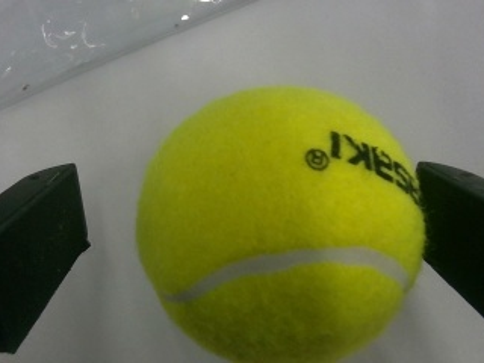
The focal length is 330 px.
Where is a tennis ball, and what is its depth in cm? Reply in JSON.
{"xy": [280, 221], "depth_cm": 5.4}
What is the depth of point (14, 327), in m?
0.06
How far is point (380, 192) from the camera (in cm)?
5.4
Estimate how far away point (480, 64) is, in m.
0.12
